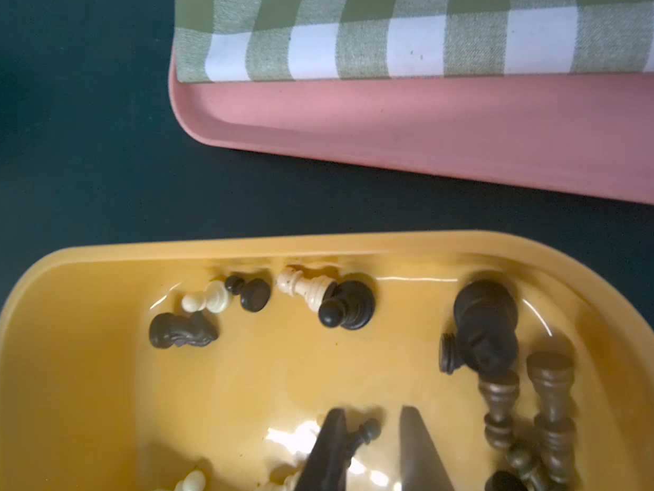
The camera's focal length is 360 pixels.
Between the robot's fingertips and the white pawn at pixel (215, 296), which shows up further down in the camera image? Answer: the robot's fingertips
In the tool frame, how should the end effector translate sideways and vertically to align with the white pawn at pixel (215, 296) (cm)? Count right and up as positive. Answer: (-8, -2)
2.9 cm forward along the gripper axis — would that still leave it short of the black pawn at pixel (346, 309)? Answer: yes
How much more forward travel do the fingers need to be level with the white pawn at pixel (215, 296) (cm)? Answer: 9
